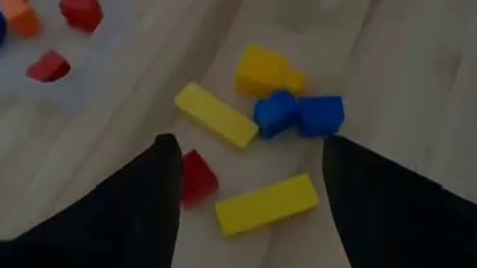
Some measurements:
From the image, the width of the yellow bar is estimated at 2.6 centimeters.
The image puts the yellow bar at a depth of 31.0 centimeters.
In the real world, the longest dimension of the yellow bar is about 7.5 centimeters.
